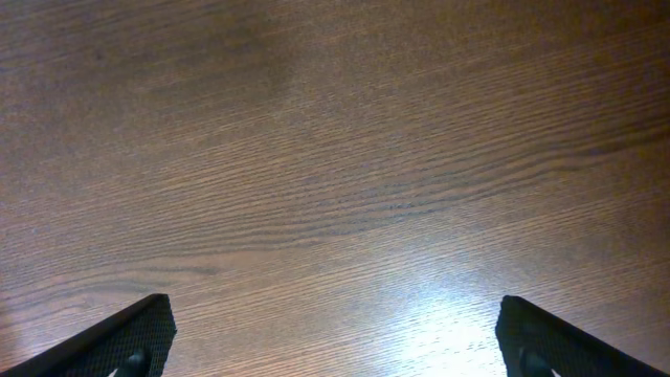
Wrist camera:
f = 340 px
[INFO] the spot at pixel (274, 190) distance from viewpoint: 23.9 cm
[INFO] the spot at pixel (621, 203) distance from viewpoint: 24.5 cm
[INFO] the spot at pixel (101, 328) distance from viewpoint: 7.1 cm
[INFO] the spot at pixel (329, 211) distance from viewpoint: 24.0 cm
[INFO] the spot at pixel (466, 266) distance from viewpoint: 24.5 cm
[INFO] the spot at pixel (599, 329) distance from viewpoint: 25.0 cm
